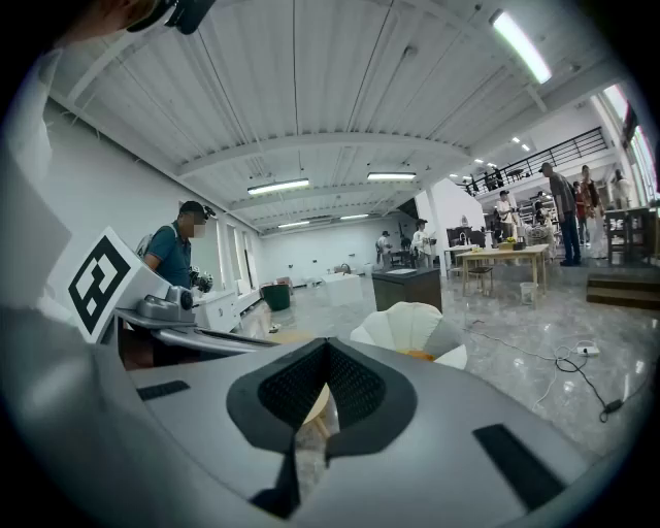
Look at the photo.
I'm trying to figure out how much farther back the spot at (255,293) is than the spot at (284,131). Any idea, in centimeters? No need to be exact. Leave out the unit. 293
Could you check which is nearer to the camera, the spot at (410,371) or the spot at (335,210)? spot at (410,371)
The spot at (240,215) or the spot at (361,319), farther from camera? spot at (240,215)
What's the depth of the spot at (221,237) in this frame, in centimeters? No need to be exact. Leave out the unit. 346
